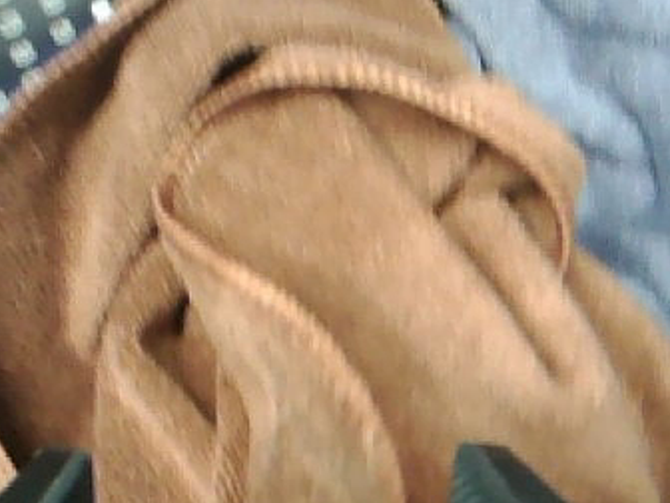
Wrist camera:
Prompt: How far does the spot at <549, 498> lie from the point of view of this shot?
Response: approximately 4.1 in

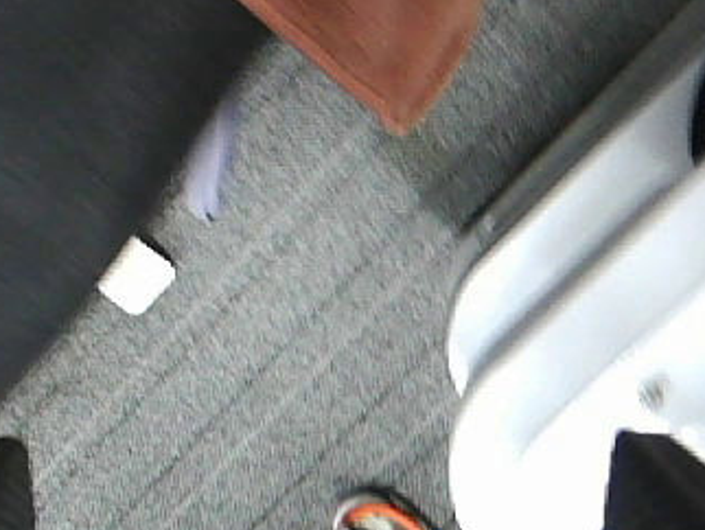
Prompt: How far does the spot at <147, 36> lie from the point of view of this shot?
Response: approximately 8.9 in

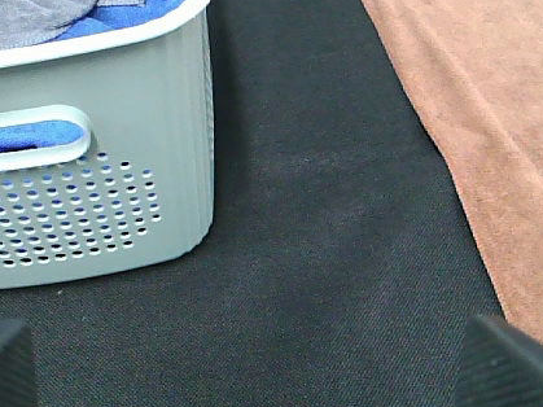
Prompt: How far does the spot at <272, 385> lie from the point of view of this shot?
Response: approximately 14.7 in

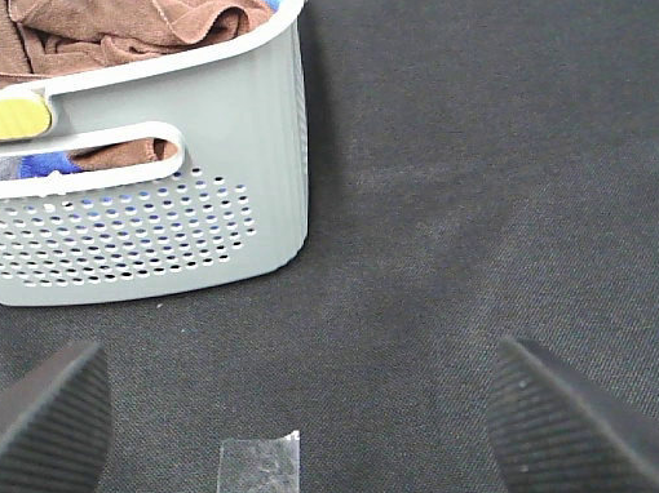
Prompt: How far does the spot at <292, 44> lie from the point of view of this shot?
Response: approximately 12.3 in

